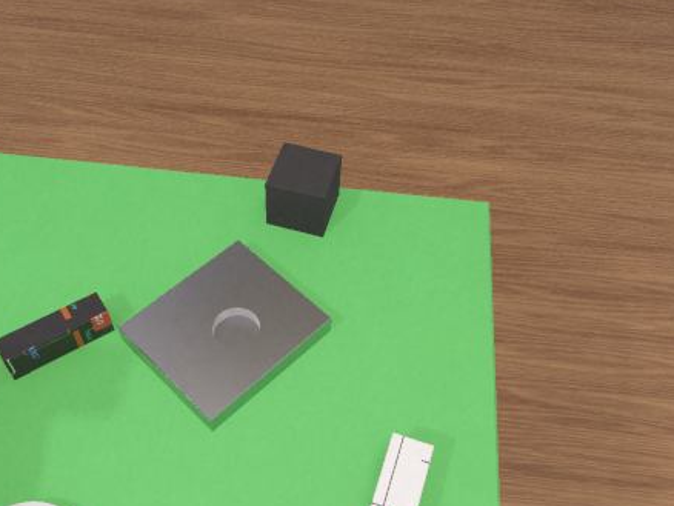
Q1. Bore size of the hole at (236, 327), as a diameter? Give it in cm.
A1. 3 cm

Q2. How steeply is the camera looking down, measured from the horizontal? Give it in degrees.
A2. 52 degrees

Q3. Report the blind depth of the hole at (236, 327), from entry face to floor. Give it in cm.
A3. 1 cm

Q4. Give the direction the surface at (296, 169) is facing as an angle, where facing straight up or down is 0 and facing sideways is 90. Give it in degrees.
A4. 0 degrees

